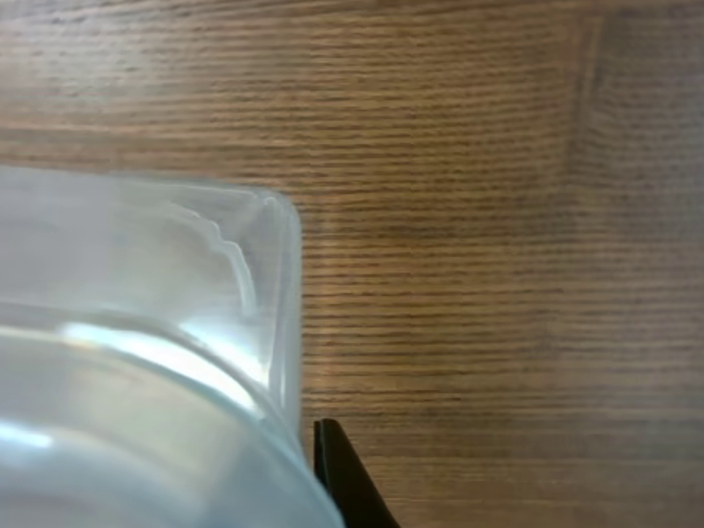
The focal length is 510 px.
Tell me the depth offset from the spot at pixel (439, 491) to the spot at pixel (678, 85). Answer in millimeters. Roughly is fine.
-40 millimetres
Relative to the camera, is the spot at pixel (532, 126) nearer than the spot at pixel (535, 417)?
Yes
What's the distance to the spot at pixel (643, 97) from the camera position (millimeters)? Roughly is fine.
117 millimetres
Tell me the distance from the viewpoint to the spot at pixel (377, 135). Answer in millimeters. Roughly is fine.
119 millimetres
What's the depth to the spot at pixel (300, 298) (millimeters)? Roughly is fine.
133 millimetres
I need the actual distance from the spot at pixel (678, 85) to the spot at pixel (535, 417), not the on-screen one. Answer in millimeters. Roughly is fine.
90 millimetres
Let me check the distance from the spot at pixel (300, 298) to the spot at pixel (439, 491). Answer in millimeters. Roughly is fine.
76 millimetres
